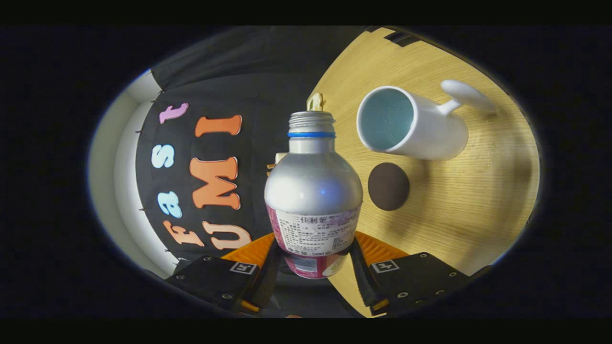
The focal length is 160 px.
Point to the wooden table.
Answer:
(468, 210)

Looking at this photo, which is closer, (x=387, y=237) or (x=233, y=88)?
(x=387, y=237)

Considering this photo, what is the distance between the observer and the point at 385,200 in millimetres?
202

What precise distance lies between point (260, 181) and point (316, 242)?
2.078ft

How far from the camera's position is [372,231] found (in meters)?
0.23

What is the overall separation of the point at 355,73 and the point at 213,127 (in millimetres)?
632

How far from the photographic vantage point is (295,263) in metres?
0.11

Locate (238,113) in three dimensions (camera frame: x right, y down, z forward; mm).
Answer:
(-321, -338, 604)

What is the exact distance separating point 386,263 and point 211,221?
0.80 m

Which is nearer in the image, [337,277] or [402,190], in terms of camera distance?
[402,190]

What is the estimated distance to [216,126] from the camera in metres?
0.59

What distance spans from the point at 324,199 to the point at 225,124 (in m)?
0.71

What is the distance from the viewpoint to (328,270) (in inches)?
4.28

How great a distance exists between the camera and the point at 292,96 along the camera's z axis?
651 mm

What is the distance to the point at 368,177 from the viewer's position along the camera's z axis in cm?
24.5

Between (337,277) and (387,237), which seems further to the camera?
(337,277)

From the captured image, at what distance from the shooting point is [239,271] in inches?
2.50

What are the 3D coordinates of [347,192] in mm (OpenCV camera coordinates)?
(21, 9, 82)
